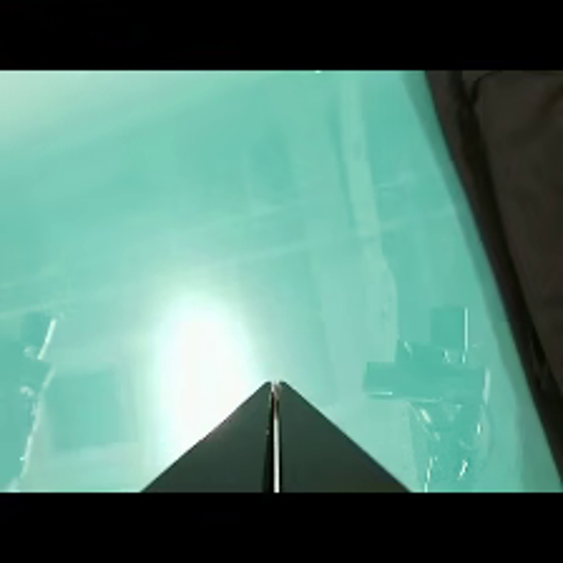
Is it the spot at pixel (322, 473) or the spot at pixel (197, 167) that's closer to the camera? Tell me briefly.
The spot at pixel (322, 473), it seems.
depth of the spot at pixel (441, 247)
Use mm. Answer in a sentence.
It's 363 mm away.
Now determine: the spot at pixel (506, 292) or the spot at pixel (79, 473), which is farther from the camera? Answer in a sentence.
The spot at pixel (79, 473) is the more distant one.
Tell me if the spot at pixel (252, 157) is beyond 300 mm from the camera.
yes
